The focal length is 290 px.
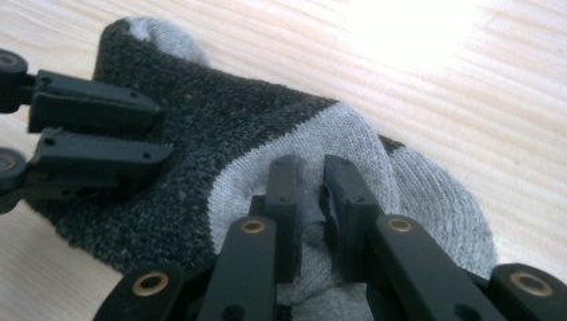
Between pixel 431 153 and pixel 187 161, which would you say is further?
pixel 431 153

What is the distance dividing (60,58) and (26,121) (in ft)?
0.156

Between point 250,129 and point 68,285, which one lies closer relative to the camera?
point 250,129

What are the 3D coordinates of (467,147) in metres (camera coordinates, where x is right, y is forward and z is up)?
(0.102, 0.160, 0.007)

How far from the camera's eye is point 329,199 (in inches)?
3.68

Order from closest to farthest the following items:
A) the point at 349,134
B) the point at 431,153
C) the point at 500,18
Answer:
the point at 349,134 → the point at 431,153 → the point at 500,18

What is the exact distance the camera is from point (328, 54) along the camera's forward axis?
0.185 meters

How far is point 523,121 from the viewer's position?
16.2cm

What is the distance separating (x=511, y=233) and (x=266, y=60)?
0.164 meters

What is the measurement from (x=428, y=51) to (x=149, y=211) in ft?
0.598

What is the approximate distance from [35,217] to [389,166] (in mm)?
181

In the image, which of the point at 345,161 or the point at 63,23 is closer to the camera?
the point at 345,161

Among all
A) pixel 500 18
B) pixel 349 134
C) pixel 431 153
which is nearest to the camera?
pixel 349 134

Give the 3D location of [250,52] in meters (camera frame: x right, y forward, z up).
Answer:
(-0.021, 0.188, 0.070)

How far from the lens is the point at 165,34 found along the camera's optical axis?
16.2cm

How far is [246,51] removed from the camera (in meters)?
0.189

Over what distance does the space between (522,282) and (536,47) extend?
19.0cm

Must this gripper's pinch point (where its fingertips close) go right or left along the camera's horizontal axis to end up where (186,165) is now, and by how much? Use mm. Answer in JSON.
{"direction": "left", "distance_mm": 50}

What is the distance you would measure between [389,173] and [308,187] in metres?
0.029

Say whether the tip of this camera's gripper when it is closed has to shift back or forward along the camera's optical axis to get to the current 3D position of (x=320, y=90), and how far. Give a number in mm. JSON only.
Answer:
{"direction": "forward", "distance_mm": 64}

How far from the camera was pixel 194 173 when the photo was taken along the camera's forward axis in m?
0.121

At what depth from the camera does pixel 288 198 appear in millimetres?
75

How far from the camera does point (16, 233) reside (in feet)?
0.500

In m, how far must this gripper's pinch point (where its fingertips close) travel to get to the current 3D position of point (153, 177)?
0.067

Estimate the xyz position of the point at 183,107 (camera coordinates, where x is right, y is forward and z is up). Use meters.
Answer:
(-0.047, 0.139, 0.025)

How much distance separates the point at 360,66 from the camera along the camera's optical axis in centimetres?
18.1

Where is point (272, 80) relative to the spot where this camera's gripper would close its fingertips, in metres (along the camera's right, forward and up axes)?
(-0.016, 0.068, 0.056)
